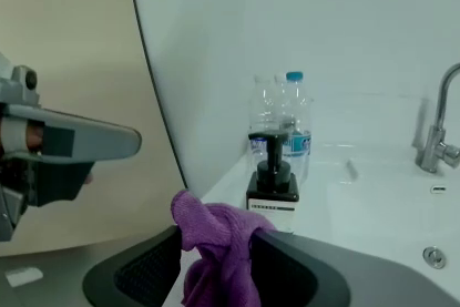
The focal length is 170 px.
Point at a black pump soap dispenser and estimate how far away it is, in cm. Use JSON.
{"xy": [273, 191], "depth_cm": 20.2}
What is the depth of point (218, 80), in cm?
50.2
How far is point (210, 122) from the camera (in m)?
0.56
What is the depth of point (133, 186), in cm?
50.9
